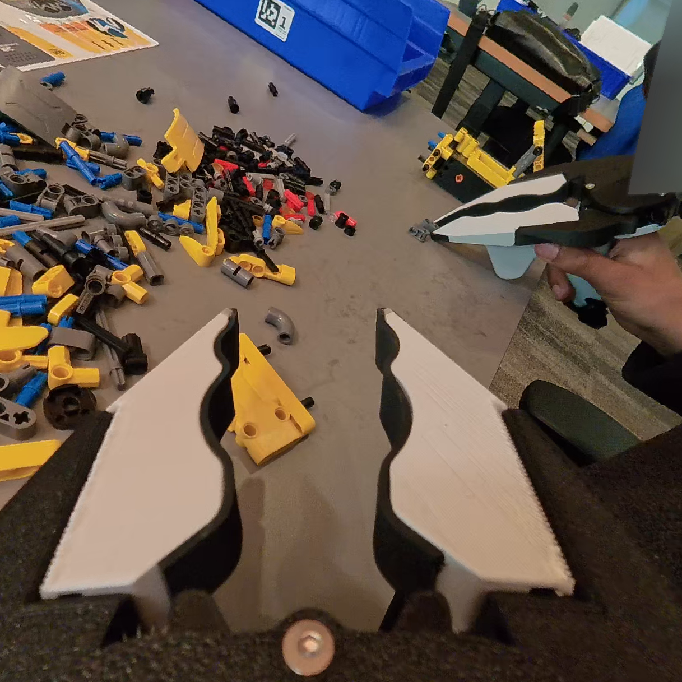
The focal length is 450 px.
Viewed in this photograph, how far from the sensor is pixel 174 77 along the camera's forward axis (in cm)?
35.9

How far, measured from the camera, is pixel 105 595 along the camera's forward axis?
57 mm

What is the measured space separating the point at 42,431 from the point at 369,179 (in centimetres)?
33.3

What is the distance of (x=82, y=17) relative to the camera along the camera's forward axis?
0.355m

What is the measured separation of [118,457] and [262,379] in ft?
0.360

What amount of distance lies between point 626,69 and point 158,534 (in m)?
2.874

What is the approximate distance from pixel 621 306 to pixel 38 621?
40.9 cm

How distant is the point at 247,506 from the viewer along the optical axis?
0.156 meters

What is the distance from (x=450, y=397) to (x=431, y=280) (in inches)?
9.51

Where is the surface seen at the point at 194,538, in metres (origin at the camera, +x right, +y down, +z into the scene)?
(-0.022, 0.030, 0.065)

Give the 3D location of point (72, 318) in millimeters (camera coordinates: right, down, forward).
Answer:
(-103, -8, 166)

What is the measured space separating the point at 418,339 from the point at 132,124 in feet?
0.874

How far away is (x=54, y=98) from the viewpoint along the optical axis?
0.753 feet

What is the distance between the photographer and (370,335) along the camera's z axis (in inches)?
10.06

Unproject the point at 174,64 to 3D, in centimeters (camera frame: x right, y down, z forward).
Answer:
(-13.9, -22.8, 37.5)

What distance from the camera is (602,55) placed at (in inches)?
89.53

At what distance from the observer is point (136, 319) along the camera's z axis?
0.614 ft

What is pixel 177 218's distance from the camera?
23.5cm
